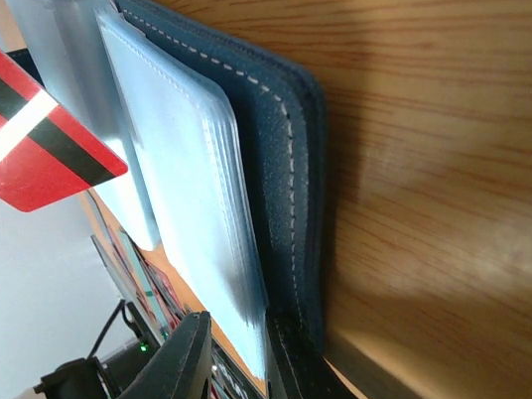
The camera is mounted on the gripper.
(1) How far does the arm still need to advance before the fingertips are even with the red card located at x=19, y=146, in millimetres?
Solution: 32 mm
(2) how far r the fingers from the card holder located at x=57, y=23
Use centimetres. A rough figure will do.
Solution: 9 cm
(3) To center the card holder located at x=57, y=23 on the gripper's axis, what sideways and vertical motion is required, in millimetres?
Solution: left: 48 mm and up: 68 mm
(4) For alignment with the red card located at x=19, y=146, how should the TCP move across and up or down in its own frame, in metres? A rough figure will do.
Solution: left: 0.06 m and up: 0.04 m
